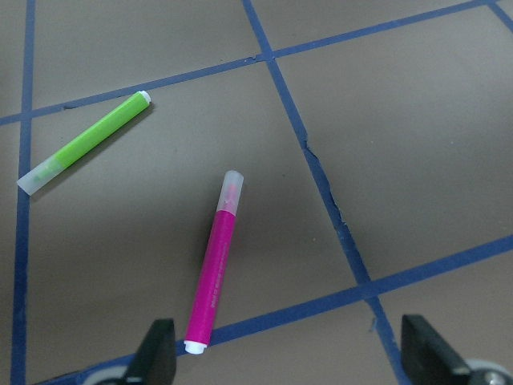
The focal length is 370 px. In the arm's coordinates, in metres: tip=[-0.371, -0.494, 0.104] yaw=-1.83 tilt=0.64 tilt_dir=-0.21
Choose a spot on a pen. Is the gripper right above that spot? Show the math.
Pen: at (200, 326)
Where the gripper would land: (283, 354)
Offset right in the image ≈ -0.053 m
Offset up in the image ≈ 0.016 m
Image right, in the arm's axes = (cos(yaw), sin(yaw)) = (cos(-1.83), sin(-1.83)) = (-0.256, -0.967)
Image up, in the arm's axes = (-sin(yaw), cos(yaw)) = (0.967, -0.256)
Move = offset right × image right + offset up × image up = -0.053 × (-0.256, -0.967) + 0.016 × (0.967, -0.256) = (0.029, 0.047) m
Goal = tip + move = (-0.371, -0.494) + (0.029, 0.047) = (-0.342, -0.447) m
Distance to move = √(0.029² + 0.047²) = 0.055 m
Lined up (within 0.02 m)? 0.055 ≥ 0.02, so no
